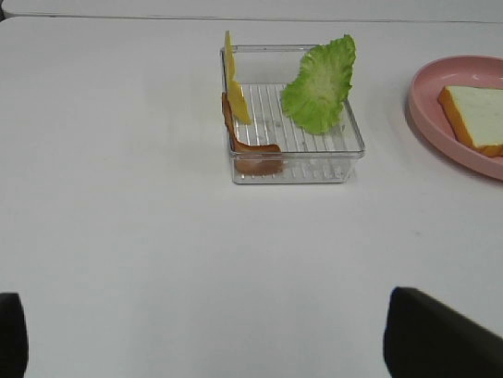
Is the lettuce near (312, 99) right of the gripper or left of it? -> right
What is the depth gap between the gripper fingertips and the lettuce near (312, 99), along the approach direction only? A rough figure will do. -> 0.42 metres
